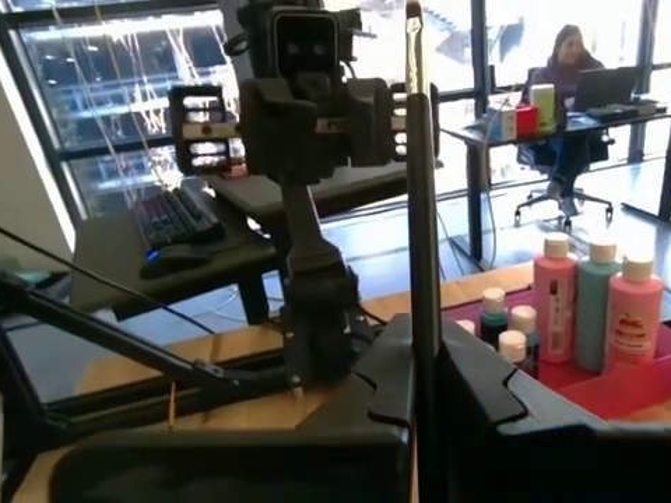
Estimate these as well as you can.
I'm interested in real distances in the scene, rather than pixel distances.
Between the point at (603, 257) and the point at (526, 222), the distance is 2.8 m.
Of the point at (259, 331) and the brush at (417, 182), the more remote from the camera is the point at (259, 331).
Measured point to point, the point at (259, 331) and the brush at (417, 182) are 0.7 m apart.
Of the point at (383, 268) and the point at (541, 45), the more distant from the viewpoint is the point at (541, 45).
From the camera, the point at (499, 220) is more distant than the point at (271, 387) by 2.6 m.
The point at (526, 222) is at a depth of 3.1 m.
